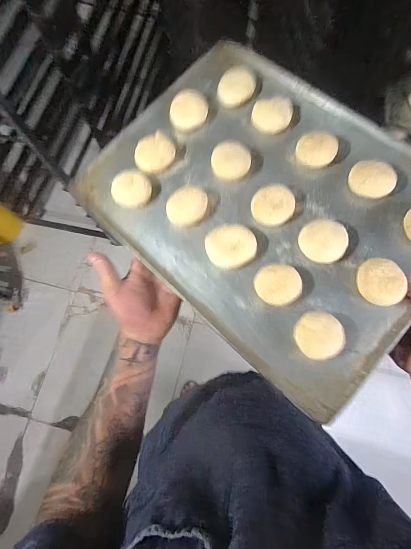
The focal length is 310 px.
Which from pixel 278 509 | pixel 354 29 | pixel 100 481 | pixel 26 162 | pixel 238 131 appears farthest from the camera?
pixel 26 162

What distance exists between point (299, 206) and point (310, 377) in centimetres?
21.0

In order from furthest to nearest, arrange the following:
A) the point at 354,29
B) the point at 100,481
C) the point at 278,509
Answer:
the point at 354,29
the point at 100,481
the point at 278,509

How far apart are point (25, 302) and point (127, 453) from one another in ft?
4.716

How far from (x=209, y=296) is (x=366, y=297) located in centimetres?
17.9

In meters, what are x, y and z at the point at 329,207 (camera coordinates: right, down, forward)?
(0.158, -0.085, 0.392)

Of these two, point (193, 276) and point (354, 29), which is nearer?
point (193, 276)

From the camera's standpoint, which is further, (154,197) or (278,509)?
(154,197)

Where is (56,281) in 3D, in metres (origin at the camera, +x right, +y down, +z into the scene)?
(-0.788, 0.039, 1.632)

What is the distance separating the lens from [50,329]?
1.622m

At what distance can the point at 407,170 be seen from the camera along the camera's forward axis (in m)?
0.386

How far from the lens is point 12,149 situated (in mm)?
1435

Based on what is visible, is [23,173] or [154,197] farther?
[23,173]

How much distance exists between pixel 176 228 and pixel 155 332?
145 mm

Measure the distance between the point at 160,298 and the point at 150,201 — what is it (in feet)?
0.444

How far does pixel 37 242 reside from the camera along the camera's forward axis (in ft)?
5.246

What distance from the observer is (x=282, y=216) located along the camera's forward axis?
15.23 inches

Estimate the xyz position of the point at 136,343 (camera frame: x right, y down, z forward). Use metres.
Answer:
(-0.094, 0.094, 0.419)

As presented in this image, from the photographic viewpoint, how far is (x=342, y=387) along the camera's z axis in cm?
33.0

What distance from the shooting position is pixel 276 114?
42.8cm

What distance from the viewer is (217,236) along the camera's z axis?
0.388 m

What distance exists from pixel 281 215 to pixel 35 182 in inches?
63.34

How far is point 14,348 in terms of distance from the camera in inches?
61.08
